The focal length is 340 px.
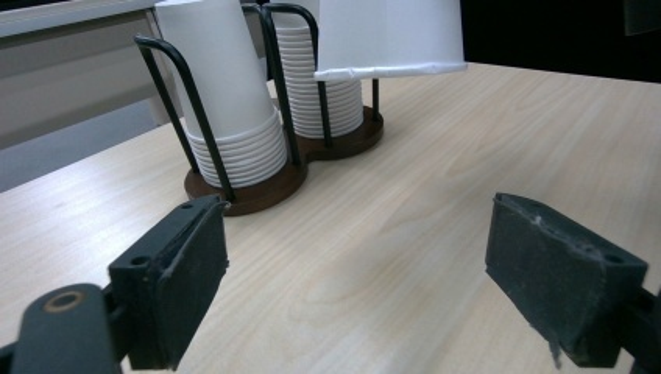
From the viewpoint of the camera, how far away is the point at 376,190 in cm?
26.5

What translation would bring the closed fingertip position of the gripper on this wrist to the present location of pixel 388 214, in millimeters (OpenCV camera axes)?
(32, 12, 129)

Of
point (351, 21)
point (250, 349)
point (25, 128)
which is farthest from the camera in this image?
point (25, 128)

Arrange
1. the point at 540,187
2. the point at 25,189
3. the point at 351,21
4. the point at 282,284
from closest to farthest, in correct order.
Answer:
the point at 351,21 → the point at 282,284 → the point at 540,187 → the point at 25,189

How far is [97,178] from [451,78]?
428mm

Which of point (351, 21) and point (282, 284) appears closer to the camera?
point (351, 21)

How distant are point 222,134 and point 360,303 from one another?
0.490 ft

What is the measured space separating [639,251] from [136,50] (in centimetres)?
163.6

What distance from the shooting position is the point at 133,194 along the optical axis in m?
0.302

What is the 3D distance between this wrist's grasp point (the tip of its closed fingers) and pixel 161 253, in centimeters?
6.4

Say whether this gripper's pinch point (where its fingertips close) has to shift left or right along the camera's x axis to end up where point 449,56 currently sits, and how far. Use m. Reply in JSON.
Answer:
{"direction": "right", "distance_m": 0.044}

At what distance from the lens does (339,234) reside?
23.1 centimetres

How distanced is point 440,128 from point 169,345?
31.9 cm

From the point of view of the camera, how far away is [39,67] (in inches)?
46.58

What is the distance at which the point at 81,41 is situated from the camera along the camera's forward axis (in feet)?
4.051

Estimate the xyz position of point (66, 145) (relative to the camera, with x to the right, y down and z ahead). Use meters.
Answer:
(-1.494, -0.235, 1.896)

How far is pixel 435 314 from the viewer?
175 mm

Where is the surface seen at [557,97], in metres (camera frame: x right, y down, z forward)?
(0.249, -0.099, 0.369)

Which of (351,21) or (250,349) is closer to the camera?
(351,21)

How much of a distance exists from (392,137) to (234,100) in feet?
0.527

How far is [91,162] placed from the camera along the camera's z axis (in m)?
0.362

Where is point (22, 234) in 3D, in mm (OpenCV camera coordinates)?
(-247, 38, 270)

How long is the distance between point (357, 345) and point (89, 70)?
5.089ft

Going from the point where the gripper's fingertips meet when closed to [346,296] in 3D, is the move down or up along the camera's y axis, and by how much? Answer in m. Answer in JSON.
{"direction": "down", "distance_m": 0.054}

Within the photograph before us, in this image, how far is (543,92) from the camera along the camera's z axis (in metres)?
0.382

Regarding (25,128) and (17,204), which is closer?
(17,204)

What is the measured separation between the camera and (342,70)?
0.514 ft
